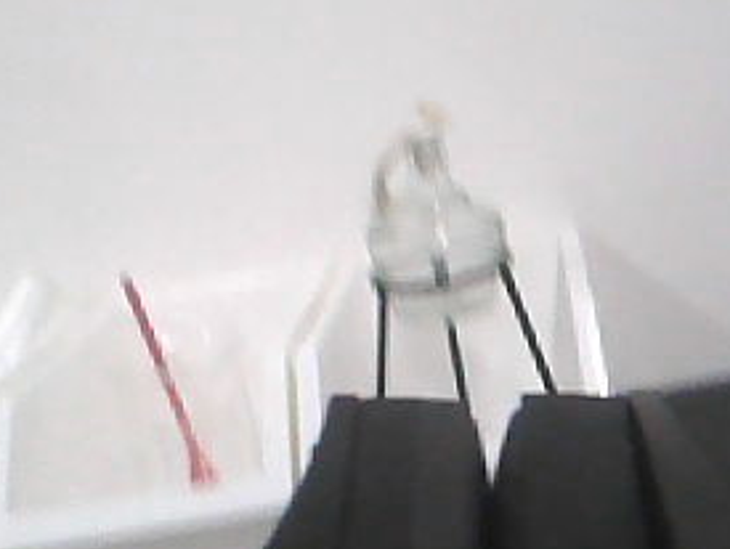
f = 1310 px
camera to the spot at pixel column 314, row 38 distance pls
833 millimeters.
camera to the spot at pixel column 306, row 332 distance pls
718 millimeters.
camera to the spot at pixel column 487, row 537 distance pls
96 millimeters.
camera to the spot at pixel column 221, row 149 distance pls
854 millimeters.
camera to the spot at pixel column 359, row 277 distance pls
841 millimeters.
camera to the spot at pixel column 295, row 192 distance pls
857 millimeters.
